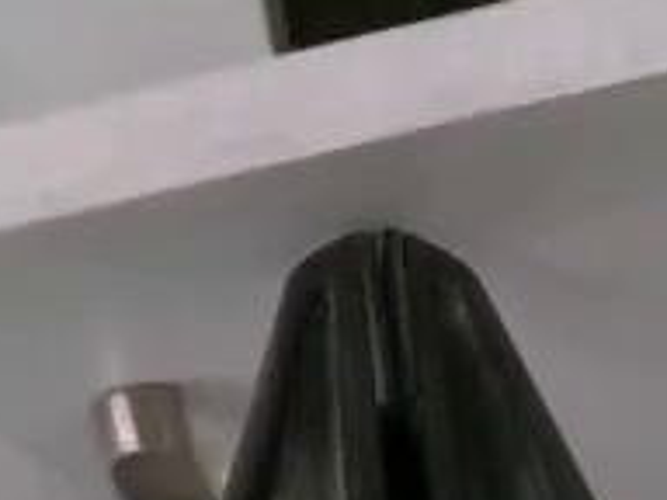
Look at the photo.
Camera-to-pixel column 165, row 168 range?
About 16.4 centimetres

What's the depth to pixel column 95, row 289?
About 18.9 centimetres

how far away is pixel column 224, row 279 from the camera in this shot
About 19.3 centimetres

